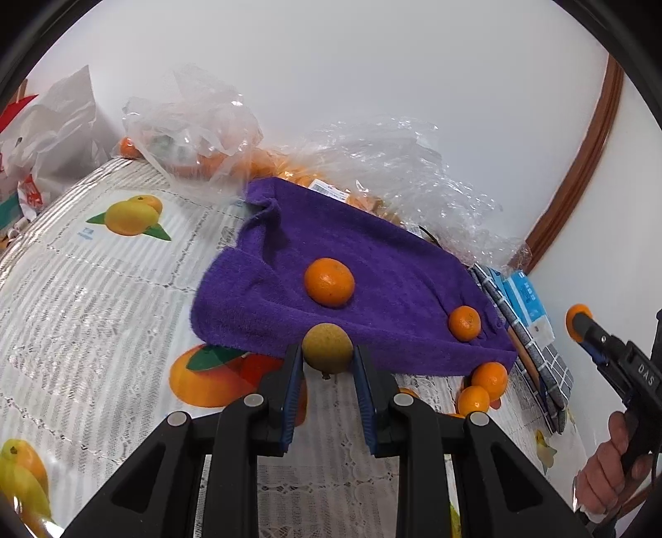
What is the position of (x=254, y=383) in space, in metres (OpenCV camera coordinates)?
(-0.042, 0.056, 0.137)

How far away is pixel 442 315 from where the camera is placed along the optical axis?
29.4cm

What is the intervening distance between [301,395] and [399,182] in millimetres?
397

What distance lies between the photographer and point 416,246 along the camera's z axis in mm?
370

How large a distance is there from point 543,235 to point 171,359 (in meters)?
0.876

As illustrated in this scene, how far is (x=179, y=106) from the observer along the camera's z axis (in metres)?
0.161

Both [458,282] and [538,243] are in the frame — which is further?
[538,243]

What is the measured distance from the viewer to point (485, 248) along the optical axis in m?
0.527

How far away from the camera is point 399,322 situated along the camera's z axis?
0.242 metres

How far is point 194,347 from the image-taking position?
0.441 ft

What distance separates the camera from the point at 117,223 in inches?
6.33

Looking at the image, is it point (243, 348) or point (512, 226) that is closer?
point (243, 348)

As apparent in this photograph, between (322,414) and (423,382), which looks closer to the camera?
(322,414)

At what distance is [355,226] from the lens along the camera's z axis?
1.088ft

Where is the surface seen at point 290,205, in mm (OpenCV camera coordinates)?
(-43, -96, 286)

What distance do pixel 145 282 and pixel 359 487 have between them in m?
0.190

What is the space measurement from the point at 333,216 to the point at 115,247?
249mm
